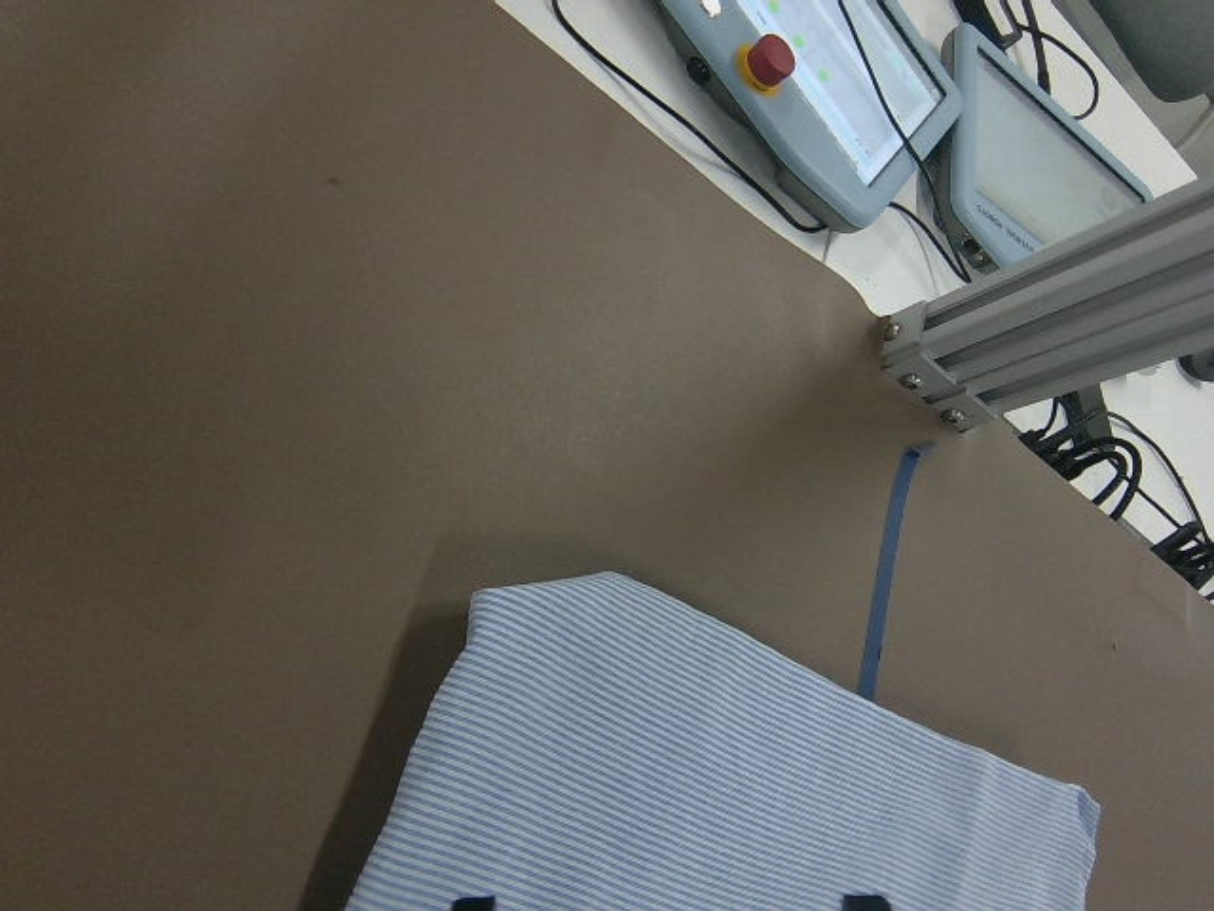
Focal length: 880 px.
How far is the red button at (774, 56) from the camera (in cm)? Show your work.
Physical size ≈ 2.9 cm
Edge pixels: (754, 77), (788, 43)
Size in pixels = √((788 − 754)² + (77 − 43)²) = 48 px
Distance from the camera = focal length × physical size / size in pixels = 880 × 2.9 / 48 = 53.2 cm
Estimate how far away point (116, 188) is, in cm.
25.0
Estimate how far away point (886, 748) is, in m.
0.355
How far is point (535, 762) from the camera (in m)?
0.274
